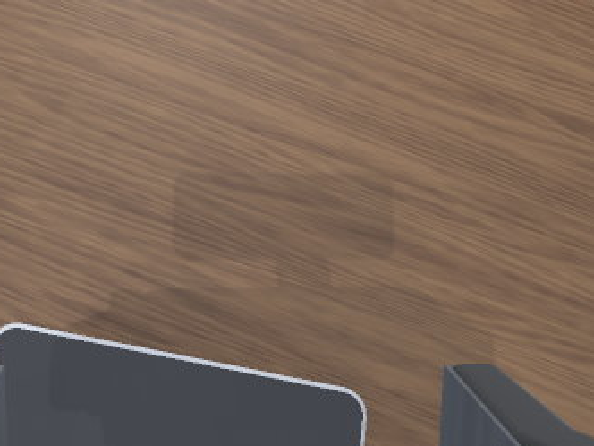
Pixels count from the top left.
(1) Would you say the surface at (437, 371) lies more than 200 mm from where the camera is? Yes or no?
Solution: yes
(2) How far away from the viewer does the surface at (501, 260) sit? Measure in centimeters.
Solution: Around 37.5 cm.
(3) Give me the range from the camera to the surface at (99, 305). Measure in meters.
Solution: The depth is 0.322 m.
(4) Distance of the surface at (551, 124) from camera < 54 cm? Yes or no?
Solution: yes
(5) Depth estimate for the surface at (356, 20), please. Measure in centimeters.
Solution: Depth: 39.0 cm.
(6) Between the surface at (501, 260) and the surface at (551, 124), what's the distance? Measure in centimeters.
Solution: It comes to 7.2 cm.
